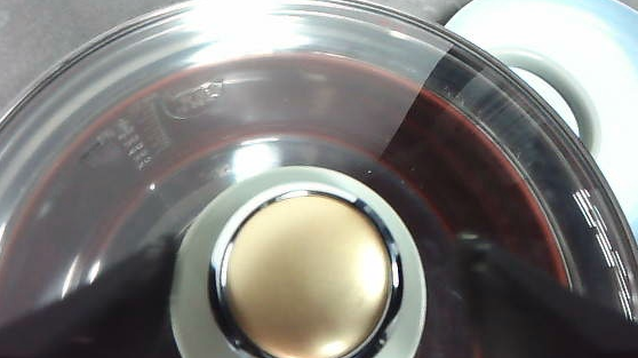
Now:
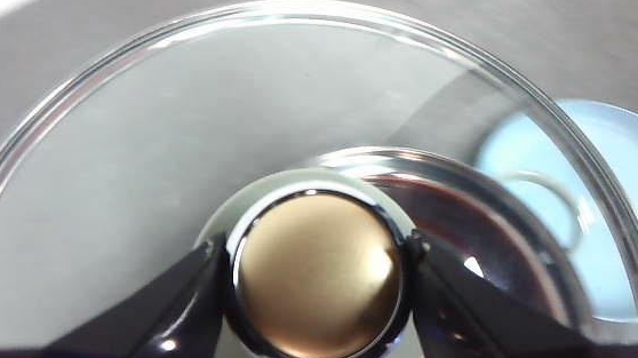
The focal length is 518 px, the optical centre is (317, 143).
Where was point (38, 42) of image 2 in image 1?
out of view
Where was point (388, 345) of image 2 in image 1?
moved
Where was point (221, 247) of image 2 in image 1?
on the gripper
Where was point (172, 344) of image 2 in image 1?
on the gripper
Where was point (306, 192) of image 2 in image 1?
moved
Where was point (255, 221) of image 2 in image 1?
moved
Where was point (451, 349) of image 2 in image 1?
on the gripper
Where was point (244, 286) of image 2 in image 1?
moved
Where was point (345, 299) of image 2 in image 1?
moved
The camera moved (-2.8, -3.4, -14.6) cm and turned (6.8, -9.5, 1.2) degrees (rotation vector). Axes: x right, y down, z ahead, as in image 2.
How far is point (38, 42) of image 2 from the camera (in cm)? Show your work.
Same point in image 1: out of view, so can't triangulate
Depth by eye: about 62.1 cm
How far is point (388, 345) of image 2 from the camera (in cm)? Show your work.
Same point in image 1: it moved, so can't triangulate
Depth by eye: about 10.8 cm
